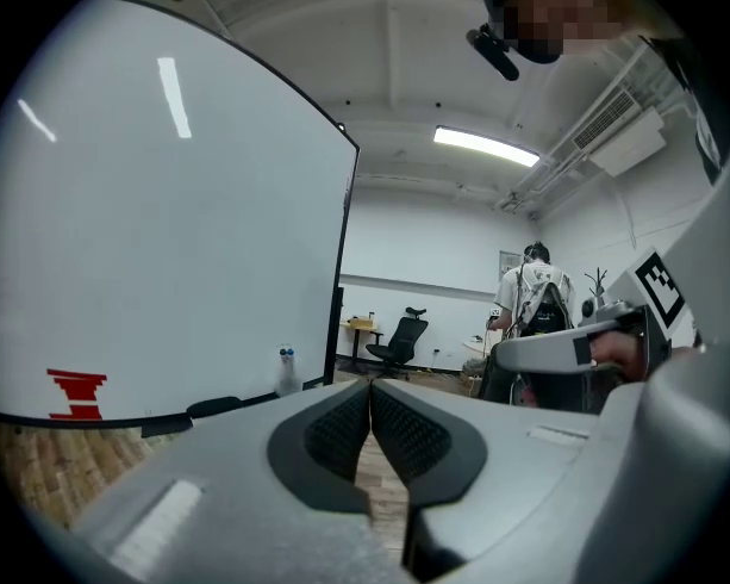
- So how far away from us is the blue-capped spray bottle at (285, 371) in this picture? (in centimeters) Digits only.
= 42.2
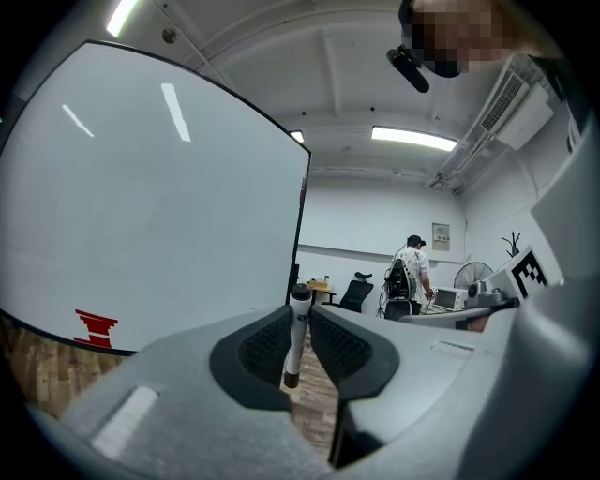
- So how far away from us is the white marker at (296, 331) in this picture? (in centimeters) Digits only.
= 10.8
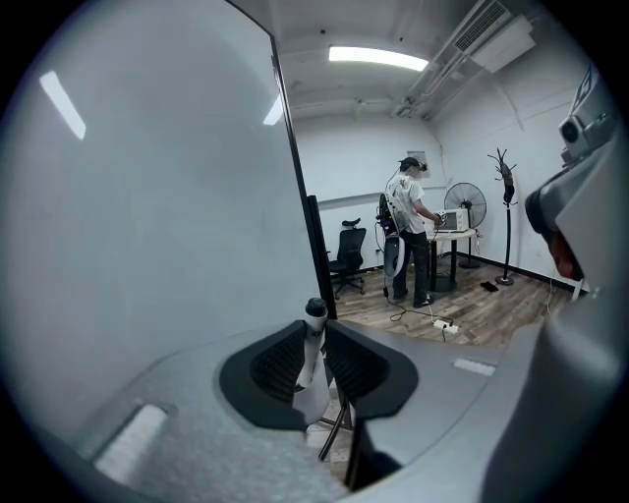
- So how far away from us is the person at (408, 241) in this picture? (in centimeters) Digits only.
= 150.3
